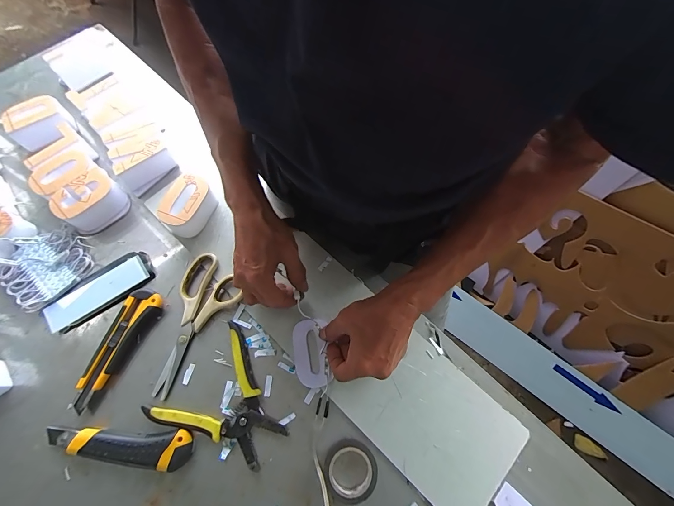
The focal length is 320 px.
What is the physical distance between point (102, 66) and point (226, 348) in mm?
602

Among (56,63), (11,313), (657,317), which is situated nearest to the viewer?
(11,313)

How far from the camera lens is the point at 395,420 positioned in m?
0.39

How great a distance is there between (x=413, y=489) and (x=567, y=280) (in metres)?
0.90

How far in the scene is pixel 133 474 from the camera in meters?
0.37

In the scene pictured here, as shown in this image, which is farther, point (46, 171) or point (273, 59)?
point (46, 171)

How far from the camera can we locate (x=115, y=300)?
0.44 m

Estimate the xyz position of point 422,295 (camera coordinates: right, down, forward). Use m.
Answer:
(0.091, 0.045, 0.338)

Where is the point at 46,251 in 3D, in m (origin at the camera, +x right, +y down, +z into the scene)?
(-0.415, -0.002, 0.457)

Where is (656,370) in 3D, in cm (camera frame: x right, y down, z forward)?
(95.7, 35.3, 95.9)

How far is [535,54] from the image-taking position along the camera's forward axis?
0.782 feet

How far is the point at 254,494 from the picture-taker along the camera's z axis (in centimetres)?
36.5

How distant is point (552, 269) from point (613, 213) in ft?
0.80

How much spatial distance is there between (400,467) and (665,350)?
3.392 ft

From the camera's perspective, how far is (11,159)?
0.54 meters

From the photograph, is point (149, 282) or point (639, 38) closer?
point (639, 38)

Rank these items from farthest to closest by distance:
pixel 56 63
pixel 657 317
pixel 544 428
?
pixel 657 317 > pixel 56 63 > pixel 544 428

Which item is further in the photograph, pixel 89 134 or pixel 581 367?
pixel 581 367

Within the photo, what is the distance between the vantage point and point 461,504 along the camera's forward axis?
0.36 metres

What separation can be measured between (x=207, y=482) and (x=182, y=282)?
24.5 centimetres

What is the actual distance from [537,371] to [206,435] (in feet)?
3.69

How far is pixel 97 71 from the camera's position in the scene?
0.61 metres

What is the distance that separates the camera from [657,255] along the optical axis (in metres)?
0.79
